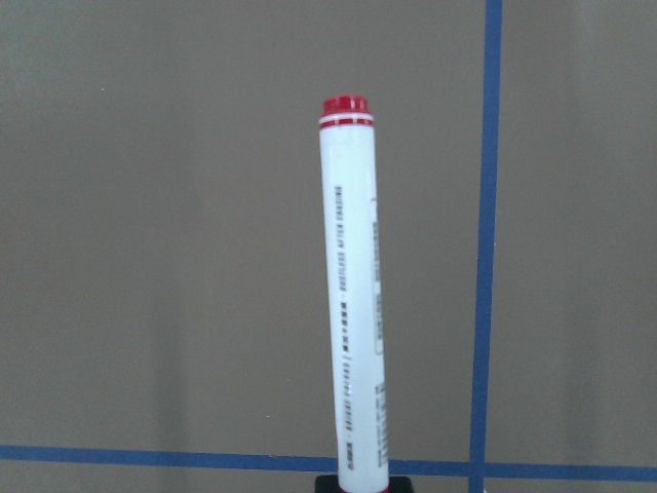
### Judge whether the point at (x=208, y=44) lies more than 59cm away from the camera. True or false?
false

### What's the depth of the point at (x=73, y=49) in this frame? No need to be exact.
roughly 31cm

### Compute the depth of the point at (x=87, y=46) in camera coordinates. No need to be exact.
roughly 31cm

### Would you say the point at (x=498, y=167) sits under 50cm away from the camera? True or false?
true

### Depth reading at the point at (x=21, y=186)? No need to be exact.
roughly 31cm

### Quick check: how far is the point at (x=264, y=15) from the point at (x=87, y=46)? No need to be exact.
roughly 12cm

### How far away does the point at (x=459, y=259) sit from the point where this was shot? No need to be exact.
roughly 31cm

### Tell me how far into the scene the point at (x=264, y=15) sits, measured from the camera. No need to be exact.
roughly 30cm

